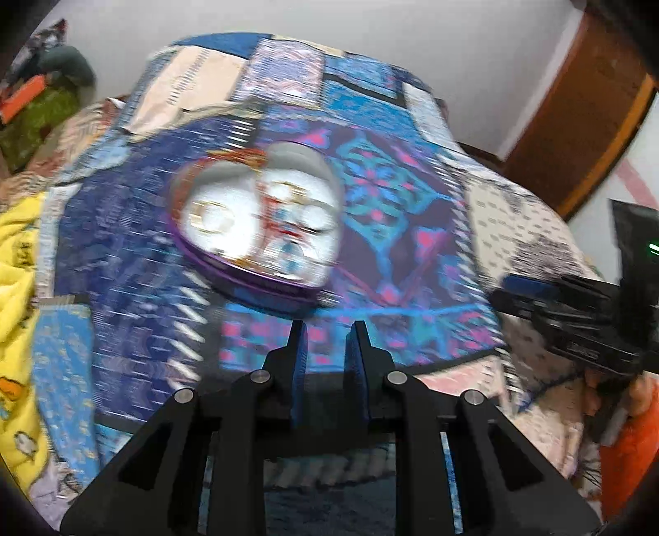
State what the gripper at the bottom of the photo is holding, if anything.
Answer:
Nothing
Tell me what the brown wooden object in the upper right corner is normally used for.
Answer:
Closing off a doorway
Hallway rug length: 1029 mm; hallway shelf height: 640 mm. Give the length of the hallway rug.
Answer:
The hallway rug is 1029 mm long.
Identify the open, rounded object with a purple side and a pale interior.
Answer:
It is a small container with jewelry in it.
Report the depth value at the patchwork bedspread located at [391, 215]. I need it in inches.
Answer:
Along the camera's viewing axis, the patchwork bedspread located at [391, 215] is 7 inches out.
Tell me how far into the scene the spot at [338, 300] sits, measured from the camera. I need it in inches.
Answer:
The spot at [338, 300] has a depth from the camera of 6 inches.
Compute the depth of the spot at [346, 153] in camera coordinates. I need it in inches.
Answer:
The z-distance from the camera to the spot at [346, 153] is 8 inches.
